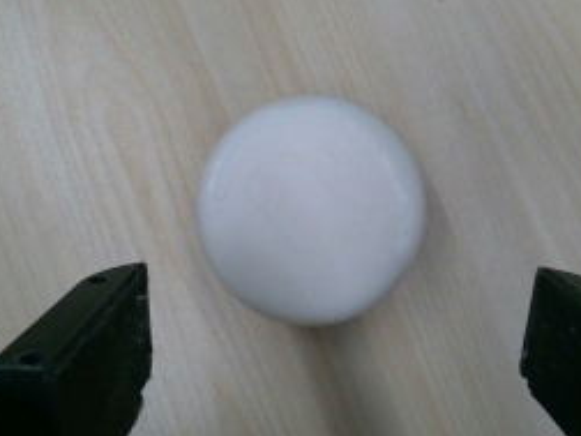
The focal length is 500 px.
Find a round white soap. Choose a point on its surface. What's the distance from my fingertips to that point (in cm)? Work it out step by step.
Where the fingertips would meet: pixel (327, 282), depth: about 11.2 cm
Round white soap: pixel (310, 213), depth: about 13.9 cm
Forward = object depth - fingertip depth = 13.9 - 11.2 = 2.7 cm
Right of the fingertips: about -0.3 cm
Down from the fingertips: about -1.8 cm
Straight-line distance = sqrt(forward^2 + right^2 + down^2) = sqrt(2.7^2 + (-0.3)^2 + (-1.8)^2) = 3.3 cm
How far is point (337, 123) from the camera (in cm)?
14.1
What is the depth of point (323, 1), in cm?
17.2
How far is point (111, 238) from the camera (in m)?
0.173
